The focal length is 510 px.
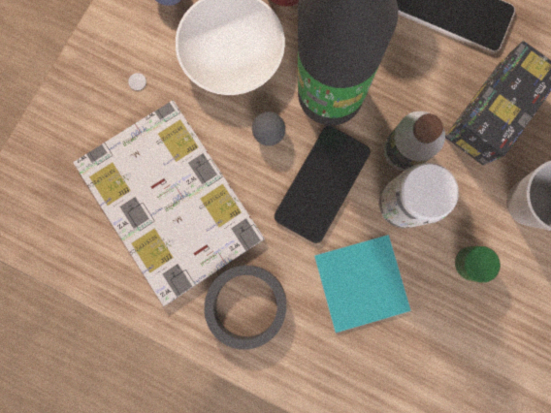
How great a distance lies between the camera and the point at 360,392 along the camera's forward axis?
629mm

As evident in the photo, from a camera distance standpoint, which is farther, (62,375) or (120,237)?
(62,375)

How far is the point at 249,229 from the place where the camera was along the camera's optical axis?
25.20 inches

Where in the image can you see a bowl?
(230, 43)

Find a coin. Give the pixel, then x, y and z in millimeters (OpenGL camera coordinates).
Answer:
[137,81], at (-180, 164, -673)

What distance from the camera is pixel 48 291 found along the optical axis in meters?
1.339

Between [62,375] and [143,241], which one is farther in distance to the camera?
[62,375]

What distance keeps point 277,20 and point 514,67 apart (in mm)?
297

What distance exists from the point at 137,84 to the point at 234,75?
0.416 ft

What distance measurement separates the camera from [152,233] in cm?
64.5

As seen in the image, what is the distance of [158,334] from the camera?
25.43 inches

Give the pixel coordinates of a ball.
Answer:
(269,128)

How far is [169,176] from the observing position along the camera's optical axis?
65.0 cm

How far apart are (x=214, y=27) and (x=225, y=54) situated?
0.039 meters

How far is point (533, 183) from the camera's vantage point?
63.6 centimetres

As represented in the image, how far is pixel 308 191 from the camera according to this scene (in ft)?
2.115

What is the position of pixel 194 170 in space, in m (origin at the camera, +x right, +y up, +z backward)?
(-0.102, 0.046, -0.650)

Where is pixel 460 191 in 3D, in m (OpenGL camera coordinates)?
(0.240, 0.019, -0.644)

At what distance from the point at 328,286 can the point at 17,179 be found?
1.364 feet
